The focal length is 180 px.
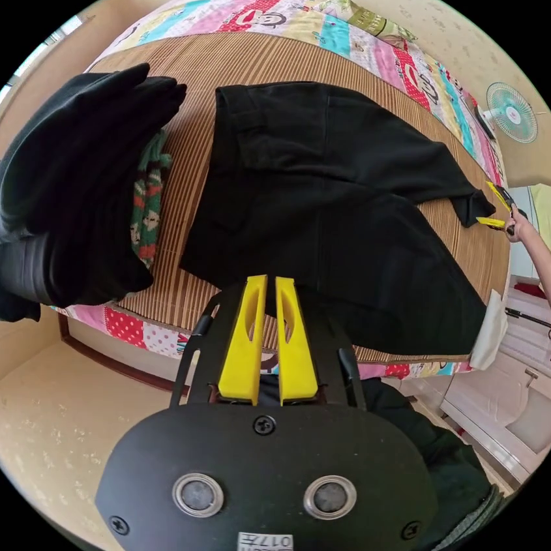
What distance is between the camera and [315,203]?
0.993 feet

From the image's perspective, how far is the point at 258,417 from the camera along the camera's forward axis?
4.7cm

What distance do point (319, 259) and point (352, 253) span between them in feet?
0.223

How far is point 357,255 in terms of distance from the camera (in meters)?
0.331

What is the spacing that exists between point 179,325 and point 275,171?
1.070 ft

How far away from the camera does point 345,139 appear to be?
0.993ft

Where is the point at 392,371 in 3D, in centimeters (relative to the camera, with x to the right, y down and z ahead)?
(31.3, 25.0, 38.6)

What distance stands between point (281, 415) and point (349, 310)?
1.099 feet

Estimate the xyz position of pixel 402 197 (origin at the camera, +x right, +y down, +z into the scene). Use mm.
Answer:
(271, -167, 317)

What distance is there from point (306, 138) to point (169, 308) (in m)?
0.412

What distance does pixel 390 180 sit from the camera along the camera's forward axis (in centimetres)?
31.5

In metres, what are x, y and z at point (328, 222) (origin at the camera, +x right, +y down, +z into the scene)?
(0.095, -0.096, 0.313)

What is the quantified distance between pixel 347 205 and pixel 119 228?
0.367 metres

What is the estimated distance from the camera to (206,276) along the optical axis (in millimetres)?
299

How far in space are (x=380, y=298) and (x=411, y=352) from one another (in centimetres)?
21.1

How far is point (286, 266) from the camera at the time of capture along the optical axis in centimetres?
31.4

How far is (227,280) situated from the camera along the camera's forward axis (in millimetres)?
304

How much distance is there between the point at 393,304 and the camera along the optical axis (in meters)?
0.358
